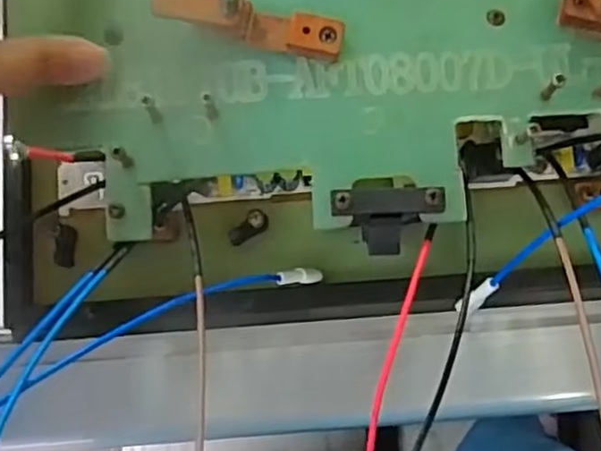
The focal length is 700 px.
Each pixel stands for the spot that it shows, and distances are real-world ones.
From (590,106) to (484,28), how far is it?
5.4 centimetres

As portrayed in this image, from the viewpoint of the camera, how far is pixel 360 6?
11.52 inches

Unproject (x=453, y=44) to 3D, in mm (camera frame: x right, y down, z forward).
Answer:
(63, -75, 290)

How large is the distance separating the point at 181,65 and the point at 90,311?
115 millimetres

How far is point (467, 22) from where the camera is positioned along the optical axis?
0.959ft

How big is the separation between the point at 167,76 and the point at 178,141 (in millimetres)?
28

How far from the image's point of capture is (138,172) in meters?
0.282

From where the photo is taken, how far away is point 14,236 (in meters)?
0.321

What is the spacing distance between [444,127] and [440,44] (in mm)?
35

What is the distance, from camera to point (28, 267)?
1.060 feet

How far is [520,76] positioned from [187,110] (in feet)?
0.451

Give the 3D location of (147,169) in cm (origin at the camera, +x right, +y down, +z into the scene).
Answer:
(-6.2, -2.2, 28.3)

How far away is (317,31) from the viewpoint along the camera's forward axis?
0.916ft

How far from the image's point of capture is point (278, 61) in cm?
28.8

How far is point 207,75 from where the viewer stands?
28.9 cm

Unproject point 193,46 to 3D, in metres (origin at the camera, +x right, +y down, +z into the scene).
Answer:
(-0.044, -0.073, 0.291)

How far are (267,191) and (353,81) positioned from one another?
0.072 m

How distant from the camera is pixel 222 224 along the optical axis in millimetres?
328
